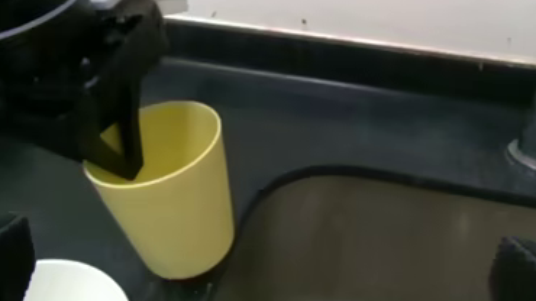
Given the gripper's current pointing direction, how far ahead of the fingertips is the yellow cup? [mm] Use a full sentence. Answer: Moving straight along its axis, the tool tip reaches the level of the yellow cup after 106 mm.
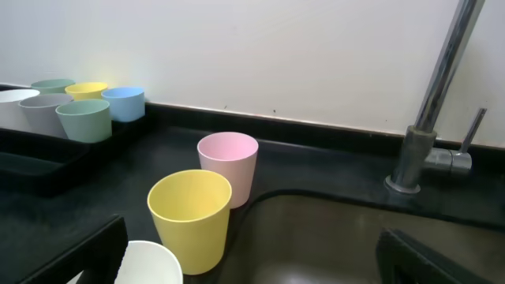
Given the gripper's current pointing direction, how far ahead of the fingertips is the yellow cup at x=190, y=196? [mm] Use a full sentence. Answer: Moving straight along its axis, the tool tip reaches the level of the yellow cup at x=190, y=196 after 149 mm.
